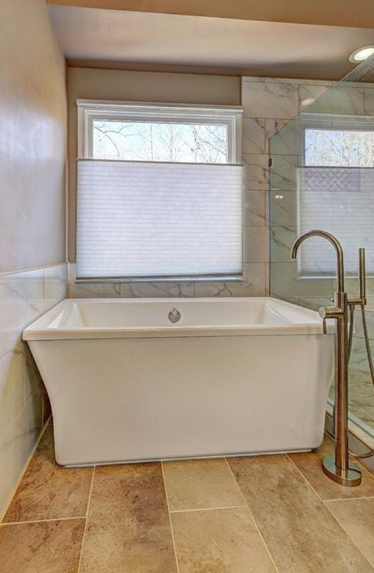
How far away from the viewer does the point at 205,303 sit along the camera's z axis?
268 cm

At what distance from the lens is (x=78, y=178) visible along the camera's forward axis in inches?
107

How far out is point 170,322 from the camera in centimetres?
262

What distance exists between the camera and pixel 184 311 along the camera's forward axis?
265 centimetres

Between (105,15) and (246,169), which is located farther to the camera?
(246,169)

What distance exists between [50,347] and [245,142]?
2.18m

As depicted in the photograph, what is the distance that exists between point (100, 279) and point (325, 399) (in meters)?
1.76

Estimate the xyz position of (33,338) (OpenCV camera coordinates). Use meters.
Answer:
(-0.64, 0.21, 1.53)

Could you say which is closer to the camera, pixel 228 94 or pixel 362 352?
pixel 362 352

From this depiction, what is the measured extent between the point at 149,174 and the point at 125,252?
2.00 feet

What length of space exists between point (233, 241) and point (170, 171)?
72 cm

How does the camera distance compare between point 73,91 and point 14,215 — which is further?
point 73,91

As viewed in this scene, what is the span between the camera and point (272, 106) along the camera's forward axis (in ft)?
9.55

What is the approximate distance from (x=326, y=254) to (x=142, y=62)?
187 cm

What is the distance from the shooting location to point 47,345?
1553 mm

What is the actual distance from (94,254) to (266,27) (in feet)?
6.03

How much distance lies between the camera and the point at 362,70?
215cm

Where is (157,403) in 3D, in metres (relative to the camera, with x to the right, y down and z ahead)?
(-0.13, 0.53, 1.66)

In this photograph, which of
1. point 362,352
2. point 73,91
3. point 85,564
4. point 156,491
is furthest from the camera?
point 73,91

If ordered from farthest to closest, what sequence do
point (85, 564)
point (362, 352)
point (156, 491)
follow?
point (362, 352)
point (156, 491)
point (85, 564)

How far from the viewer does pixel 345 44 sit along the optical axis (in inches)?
93.7

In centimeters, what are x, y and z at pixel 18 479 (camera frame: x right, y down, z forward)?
(-70, 80, 153)

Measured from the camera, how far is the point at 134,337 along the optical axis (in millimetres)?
1599
